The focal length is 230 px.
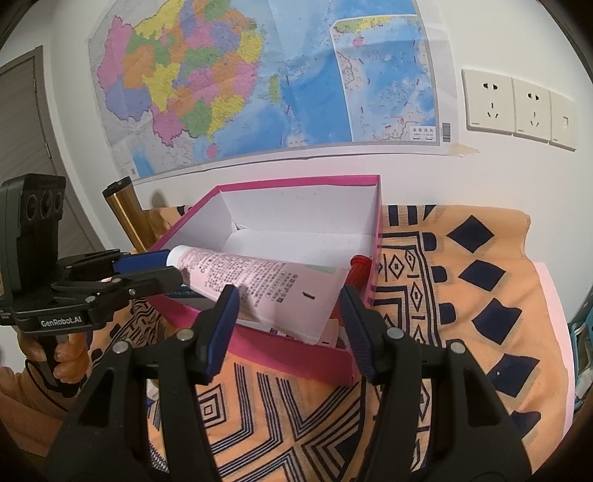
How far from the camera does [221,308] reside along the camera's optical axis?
93 mm

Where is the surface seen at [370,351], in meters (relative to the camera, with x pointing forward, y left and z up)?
(0.068, -0.029, -0.041)

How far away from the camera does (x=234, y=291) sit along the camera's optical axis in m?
0.110

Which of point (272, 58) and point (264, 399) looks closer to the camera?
point (264, 399)

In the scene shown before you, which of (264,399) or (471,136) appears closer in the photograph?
(264,399)

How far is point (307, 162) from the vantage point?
360mm

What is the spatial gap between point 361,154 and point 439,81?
0.545ft

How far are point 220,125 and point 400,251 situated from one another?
0.378 m

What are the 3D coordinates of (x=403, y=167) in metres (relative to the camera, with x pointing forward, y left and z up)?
(0.297, -0.171, 0.097)

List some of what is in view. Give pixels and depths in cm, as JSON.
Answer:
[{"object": "map", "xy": [259, 74], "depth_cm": 29.5}, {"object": "orange patterned cloth", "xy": [463, 282], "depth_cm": 23.3}, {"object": "box", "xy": [297, 182], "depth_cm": 34.0}, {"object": "tube", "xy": [259, 282], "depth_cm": 12.8}, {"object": "gold cylinder", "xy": [128, 215], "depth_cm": 44.7}]

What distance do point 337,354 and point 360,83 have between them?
0.313 m

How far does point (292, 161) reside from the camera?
0.370 m

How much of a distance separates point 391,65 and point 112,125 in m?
0.766

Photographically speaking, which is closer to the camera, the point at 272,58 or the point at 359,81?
the point at 359,81

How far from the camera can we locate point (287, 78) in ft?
0.933

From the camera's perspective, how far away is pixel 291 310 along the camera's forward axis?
0.367ft

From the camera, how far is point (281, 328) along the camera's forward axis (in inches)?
4.42

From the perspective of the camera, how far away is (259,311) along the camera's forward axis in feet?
0.396
